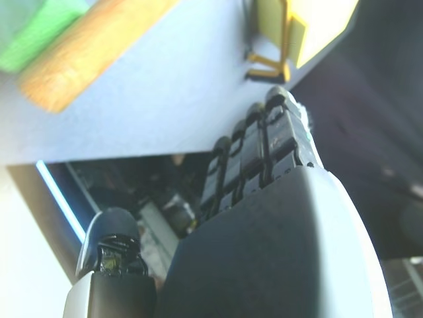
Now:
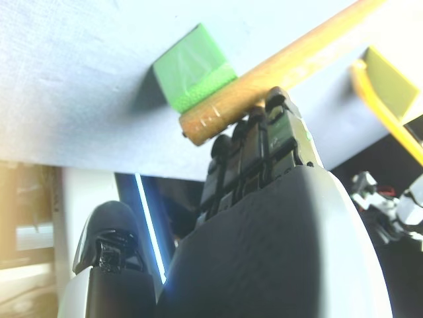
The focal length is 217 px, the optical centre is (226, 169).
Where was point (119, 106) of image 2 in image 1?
out of view
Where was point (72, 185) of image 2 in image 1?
out of view
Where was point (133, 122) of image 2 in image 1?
out of view
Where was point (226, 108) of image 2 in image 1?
[73, 58]
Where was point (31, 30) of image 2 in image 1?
out of view
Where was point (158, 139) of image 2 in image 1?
[27, 116]
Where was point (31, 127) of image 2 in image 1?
out of view
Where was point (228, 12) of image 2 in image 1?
out of view
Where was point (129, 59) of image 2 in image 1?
out of view
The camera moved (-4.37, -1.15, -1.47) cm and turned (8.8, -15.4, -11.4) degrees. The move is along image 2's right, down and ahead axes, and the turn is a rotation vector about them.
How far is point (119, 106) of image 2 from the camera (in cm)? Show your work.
Same point in image 1: out of view, so can't triangulate
Depth by eye ≈ 24.7 cm
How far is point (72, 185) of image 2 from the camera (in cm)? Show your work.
Same point in image 1: out of view, so can't triangulate
Depth by eye ≈ 63.8 cm
